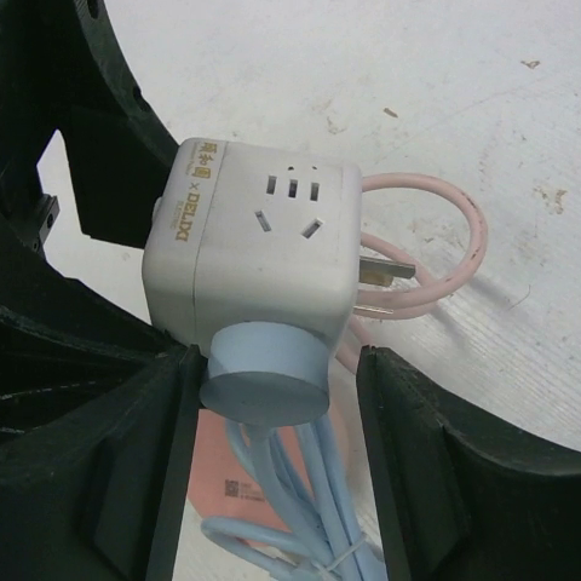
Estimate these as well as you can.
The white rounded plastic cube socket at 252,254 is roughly 5.6 centimeters across.
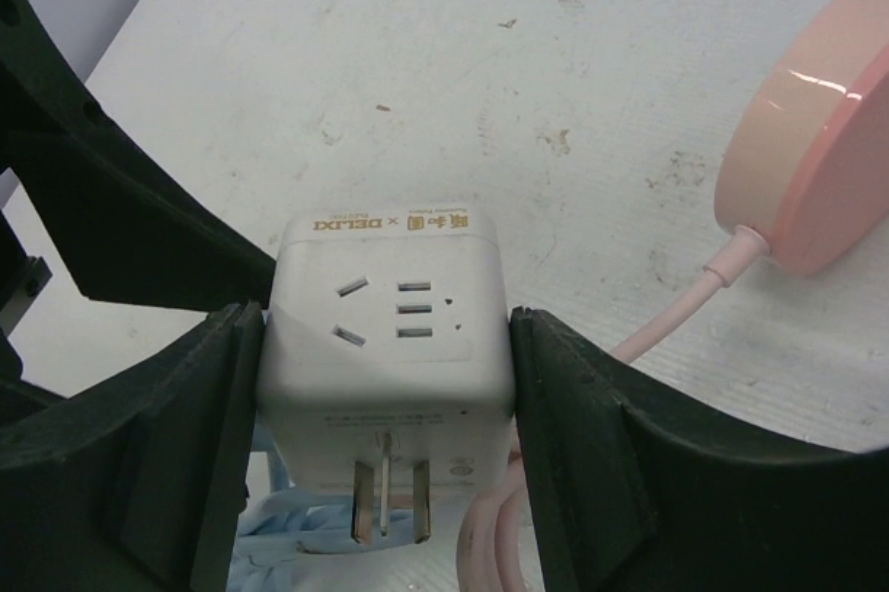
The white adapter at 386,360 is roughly 5.3 centimeters across.
